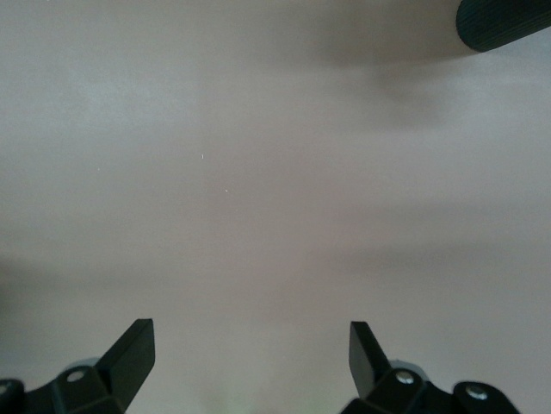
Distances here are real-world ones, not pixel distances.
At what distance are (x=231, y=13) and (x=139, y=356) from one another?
0.512 meters

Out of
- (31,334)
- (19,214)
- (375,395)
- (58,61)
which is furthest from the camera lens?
(31,334)

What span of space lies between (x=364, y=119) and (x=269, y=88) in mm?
160

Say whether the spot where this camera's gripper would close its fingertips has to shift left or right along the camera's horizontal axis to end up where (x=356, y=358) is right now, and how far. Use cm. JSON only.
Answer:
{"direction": "right", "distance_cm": 4.4}

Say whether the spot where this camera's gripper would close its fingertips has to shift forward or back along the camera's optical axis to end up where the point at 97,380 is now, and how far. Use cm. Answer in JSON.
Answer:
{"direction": "back", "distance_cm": 5.4}

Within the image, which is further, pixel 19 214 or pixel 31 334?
pixel 31 334

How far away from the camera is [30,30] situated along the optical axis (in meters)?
0.502

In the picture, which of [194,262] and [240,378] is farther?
[240,378]

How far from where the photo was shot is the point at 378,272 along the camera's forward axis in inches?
23.29

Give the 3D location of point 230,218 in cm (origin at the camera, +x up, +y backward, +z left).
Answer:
(-1.7, -56.7, 8.0)

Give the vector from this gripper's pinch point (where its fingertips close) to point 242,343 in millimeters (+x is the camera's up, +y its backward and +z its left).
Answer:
(-191, -453, 55)

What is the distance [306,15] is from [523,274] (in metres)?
0.582

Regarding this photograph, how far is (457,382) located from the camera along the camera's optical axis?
63.9 cm

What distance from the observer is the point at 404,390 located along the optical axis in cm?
9.9

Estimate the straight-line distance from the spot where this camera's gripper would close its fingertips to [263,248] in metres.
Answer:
0.416

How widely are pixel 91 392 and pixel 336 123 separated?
1.649 feet

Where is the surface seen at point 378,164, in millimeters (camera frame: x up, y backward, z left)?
(73, -553, -167)

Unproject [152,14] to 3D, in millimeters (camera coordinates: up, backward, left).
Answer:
(294, -500, 189)

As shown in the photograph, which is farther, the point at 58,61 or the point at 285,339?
the point at 285,339

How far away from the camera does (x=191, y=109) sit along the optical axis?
0.530 metres

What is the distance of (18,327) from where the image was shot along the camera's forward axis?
60.2cm

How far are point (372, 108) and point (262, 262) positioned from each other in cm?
31.6

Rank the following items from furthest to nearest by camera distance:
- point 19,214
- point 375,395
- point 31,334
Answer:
1. point 31,334
2. point 19,214
3. point 375,395

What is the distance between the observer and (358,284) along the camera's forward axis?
1.953ft

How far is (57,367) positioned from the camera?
2.036 feet

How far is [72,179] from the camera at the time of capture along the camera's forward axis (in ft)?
1.802

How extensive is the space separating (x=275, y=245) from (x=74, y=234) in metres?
0.345
